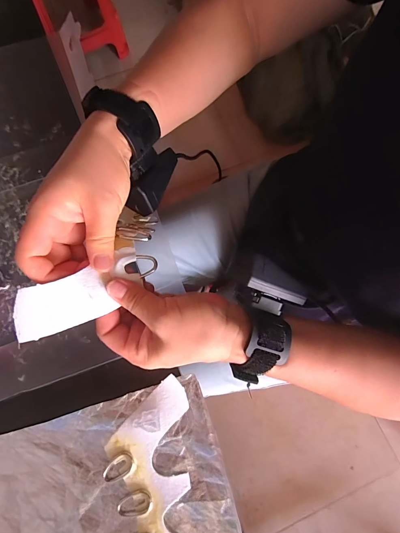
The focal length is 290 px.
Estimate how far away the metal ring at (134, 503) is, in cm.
27.1
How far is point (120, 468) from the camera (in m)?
0.28
